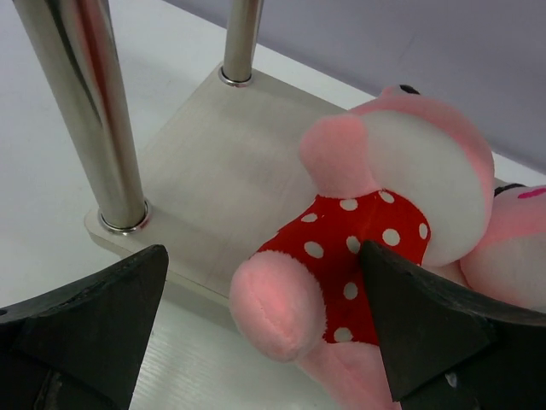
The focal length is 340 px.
How far across, left or right, is the red dotted outfit from the jaws in inches? A rough figure will do.
=> right by 1
